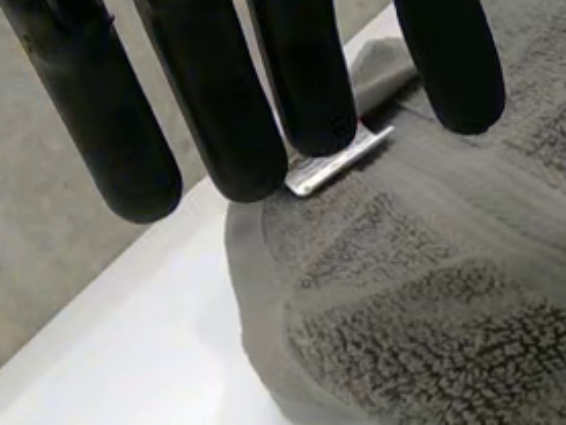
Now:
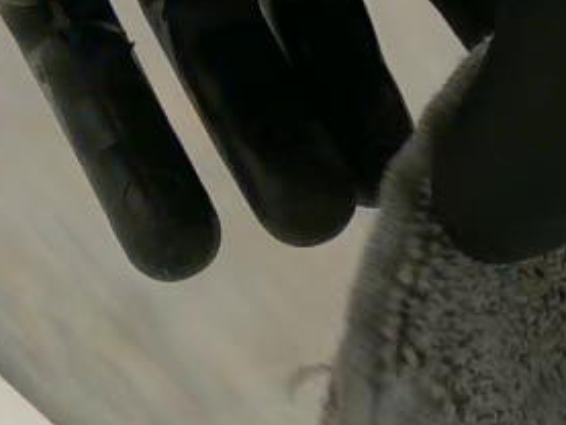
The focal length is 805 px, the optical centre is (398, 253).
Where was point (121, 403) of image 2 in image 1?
out of view
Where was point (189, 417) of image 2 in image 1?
out of view
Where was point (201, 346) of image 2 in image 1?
out of view
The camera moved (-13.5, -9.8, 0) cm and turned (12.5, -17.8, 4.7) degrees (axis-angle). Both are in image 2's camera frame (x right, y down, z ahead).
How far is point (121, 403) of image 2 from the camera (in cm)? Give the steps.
In image 1: out of view, so can't triangulate
Depth ≈ 65.5 cm
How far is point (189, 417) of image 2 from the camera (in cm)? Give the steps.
In image 1: out of view, so can't triangulate
Depth ≈ 65.7 cm
